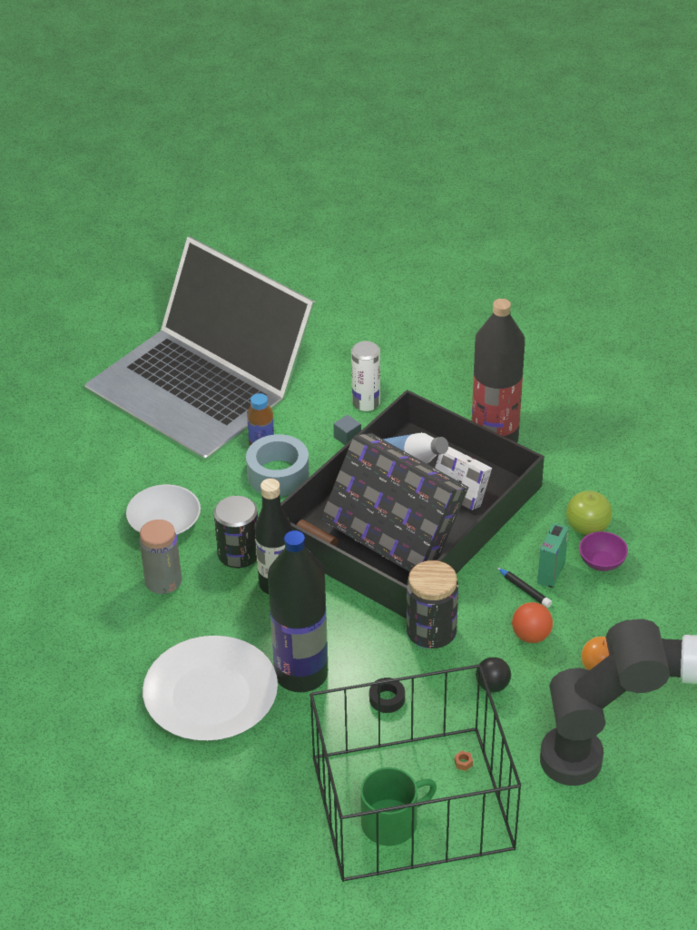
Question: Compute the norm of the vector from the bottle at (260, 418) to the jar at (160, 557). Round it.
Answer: roughly 0.4 metres

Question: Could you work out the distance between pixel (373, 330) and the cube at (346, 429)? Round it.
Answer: roughly 0.3 metres

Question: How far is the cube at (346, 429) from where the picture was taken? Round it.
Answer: roughly 3.3 metres

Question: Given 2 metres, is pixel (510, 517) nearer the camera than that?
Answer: no

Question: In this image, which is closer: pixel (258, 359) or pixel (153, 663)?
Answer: pixel (153, 663)

